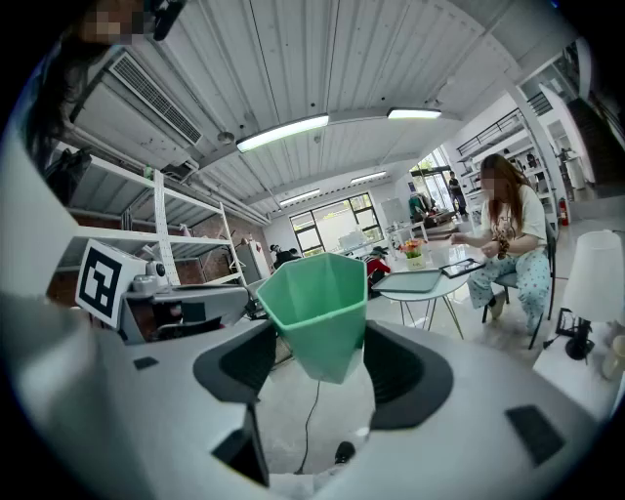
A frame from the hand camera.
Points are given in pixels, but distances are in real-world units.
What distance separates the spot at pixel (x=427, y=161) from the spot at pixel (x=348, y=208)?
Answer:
405.1 centimeters
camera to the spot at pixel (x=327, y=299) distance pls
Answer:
11.1 centimeters
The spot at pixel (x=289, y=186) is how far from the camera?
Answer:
366.5 centimeters
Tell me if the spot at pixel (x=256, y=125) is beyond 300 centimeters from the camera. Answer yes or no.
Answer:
no
